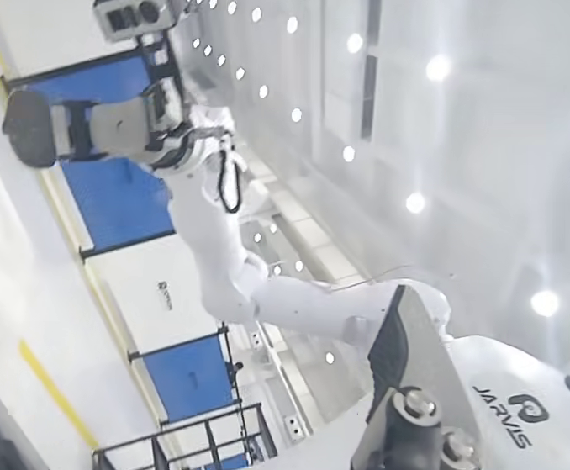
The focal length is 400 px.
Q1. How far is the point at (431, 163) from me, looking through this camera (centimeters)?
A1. 540.8 cm

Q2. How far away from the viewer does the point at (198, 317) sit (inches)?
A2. 158.5 in

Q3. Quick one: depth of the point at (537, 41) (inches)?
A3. 164.4 in

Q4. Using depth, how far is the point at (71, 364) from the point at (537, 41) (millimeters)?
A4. 4798 mm

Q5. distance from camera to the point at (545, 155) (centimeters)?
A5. 441.9 cm

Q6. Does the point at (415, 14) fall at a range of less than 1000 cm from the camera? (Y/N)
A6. Y

